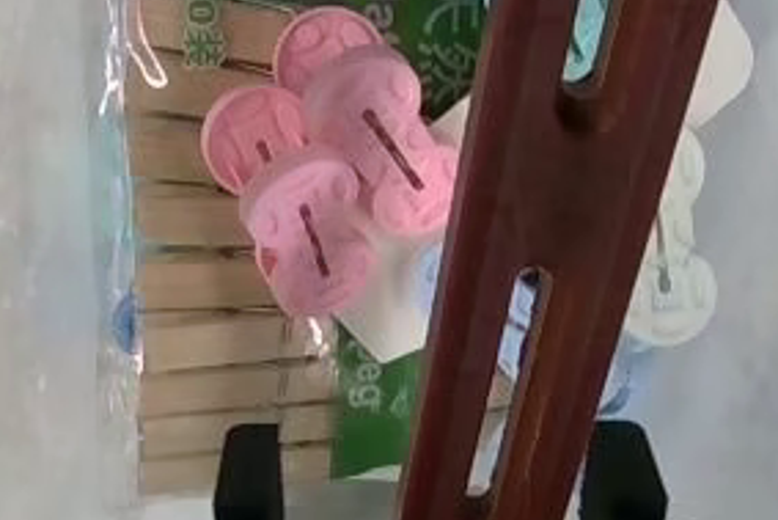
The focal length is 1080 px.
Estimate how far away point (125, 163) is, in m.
0.25
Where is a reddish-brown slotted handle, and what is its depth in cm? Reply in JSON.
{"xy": [564, 171], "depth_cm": 11.3}
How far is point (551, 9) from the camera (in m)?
0.10
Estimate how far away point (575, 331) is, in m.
0.12
